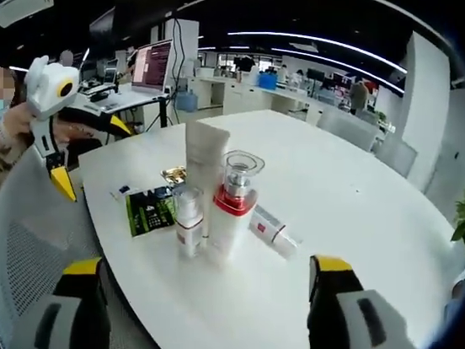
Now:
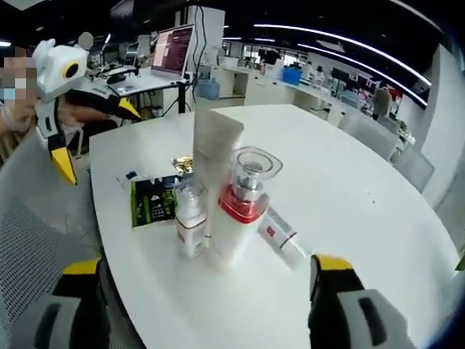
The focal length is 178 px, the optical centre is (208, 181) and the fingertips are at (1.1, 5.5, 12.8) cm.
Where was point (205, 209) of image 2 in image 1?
[201, 209]
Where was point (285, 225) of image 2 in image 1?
[273, 220]
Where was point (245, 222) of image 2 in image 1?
[238, 214]
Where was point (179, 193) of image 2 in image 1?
[177, 198]
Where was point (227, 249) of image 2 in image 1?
[224, 243]
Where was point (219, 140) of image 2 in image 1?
[209, 147]
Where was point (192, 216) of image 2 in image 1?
[191, 217]
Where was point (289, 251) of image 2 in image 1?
[281, 243]
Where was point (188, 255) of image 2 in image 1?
[188, 255]
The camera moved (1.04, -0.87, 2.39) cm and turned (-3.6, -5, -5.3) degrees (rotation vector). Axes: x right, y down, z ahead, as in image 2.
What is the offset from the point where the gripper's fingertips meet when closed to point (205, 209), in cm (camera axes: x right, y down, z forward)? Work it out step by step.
Match in image 1: (201, 209)
Lens distortion: small
Without the rotation = (201, 209) rotated by (3.6, 5, 5.3) degrees = (214, 198)
Disparity in y = 198 - 209 = -11 px
Pixels from centre = 198 - 181 = 17 px
Depth = (focal length * move down - pixels from centre * move ahead) / disparity = (178 * (-0.87) - 17 * 2.39) / (-11) = (-154.86 - 40.63) / (-11) = -195.49 / (-11) = 17.8 cm
Right of the camera = (x - centre x) * depth / focal length = (205 - 208) * 17.8 / 178 = -0.3 cm
Down from the camera = (y - centre y) * depth / focal length = (209 - 181) * 17.8 / 178 = 2.8 cm
From the fingertips = (right, down, depth) - fingertips = (-0.3, 2.8, 17.8) - (1.1, 5.5, 12.8) = (-1.4, -2.7, 5.0) cm
Between the fingers? no
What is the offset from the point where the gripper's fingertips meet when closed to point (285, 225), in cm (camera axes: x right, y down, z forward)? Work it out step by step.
Match in image 1: (273, 220)
Lens distortion: small
Without the rotation = (273, 220) rotated by (3.6, 5, 5.3) degrees = (287, 216)
Disparity in y = 216 - 225 = -9 px, too small to triangulate
Depth by eye ~ 25.0 cm
Right of the camera ~ 11.7 cm
Down from the camera ~ 6.8 cm
From the fingertips = (right, down, depth) - fingertips = (11.7, 6.8, 25.0) - (1.1, 5.5, 12.8) = (10.6, 1.3, 12.2) cm
Between the fingers? no
